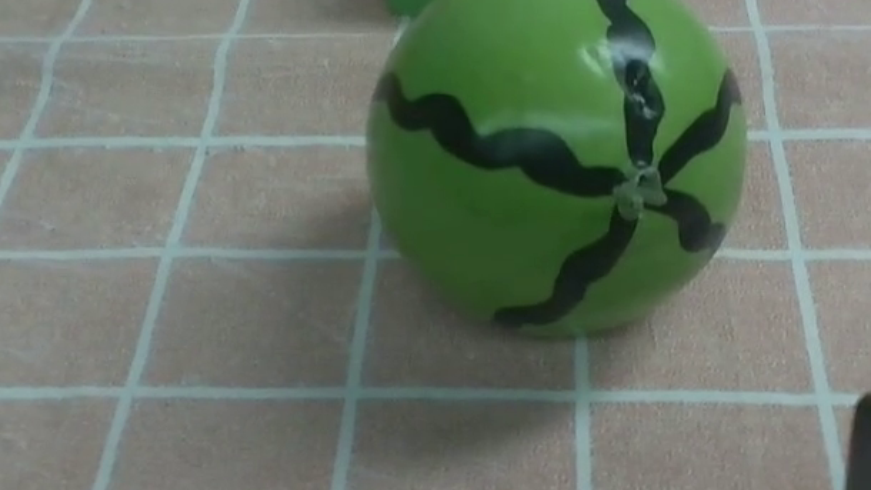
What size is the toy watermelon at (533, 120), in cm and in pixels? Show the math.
True span: about 7.1 cm
Edges: (423, 10), (690, 278)
Span in the image = sqrt((690 - 423)^2 + (278 - 10)^2) = 378 px
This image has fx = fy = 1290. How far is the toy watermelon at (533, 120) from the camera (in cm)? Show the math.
Distance = focal length * true span / span in the image = 1290 * 7.1 / 378 = 24.2 cm
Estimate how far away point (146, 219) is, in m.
0.31
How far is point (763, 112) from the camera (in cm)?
31.9
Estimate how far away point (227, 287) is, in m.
0.29
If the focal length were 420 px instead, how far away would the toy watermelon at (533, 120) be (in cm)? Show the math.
Distance = focal length * true span / span in the image = 420 * 7.1 / 378 = 7.9 cm
